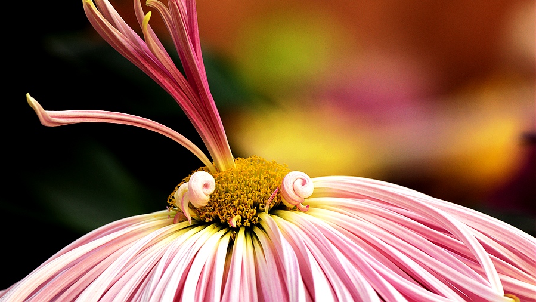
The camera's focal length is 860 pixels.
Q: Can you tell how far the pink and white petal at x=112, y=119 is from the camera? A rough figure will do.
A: The pink and white petal at x=112, y=119 sits about 14 centimetres away.
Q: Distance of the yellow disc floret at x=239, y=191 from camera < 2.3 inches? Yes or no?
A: no
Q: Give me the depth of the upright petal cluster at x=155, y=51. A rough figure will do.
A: Approximately 14 centimetres.
